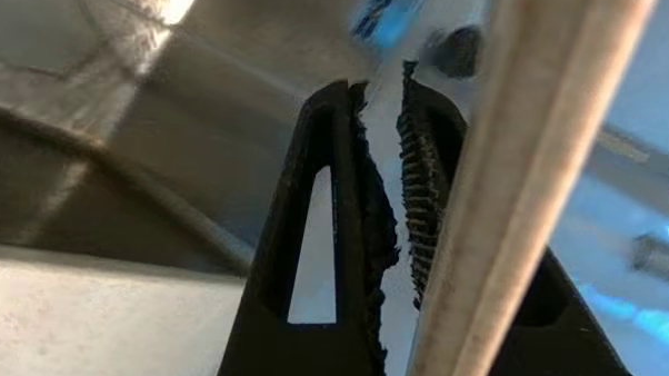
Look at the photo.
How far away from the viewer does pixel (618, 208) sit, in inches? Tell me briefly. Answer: From where the picture was taken, pixel (618, 208) is about 24.3 in away.
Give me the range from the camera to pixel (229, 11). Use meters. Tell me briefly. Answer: Measured from the camera, pixel (229, 11) is 0.654 m away.
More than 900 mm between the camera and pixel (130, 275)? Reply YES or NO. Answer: NO
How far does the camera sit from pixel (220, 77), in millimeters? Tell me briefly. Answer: Pixel (220, 77) lies at roughly 647 mm from the camera.
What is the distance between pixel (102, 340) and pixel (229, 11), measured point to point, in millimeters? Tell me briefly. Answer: In the real scene, pixel (102, 340) and pixel (229, 11) are separated by 353 mm, point to point.
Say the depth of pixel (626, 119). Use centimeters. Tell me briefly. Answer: The z-distance from the camera to pixel (626, 119) is 65.0 cm.
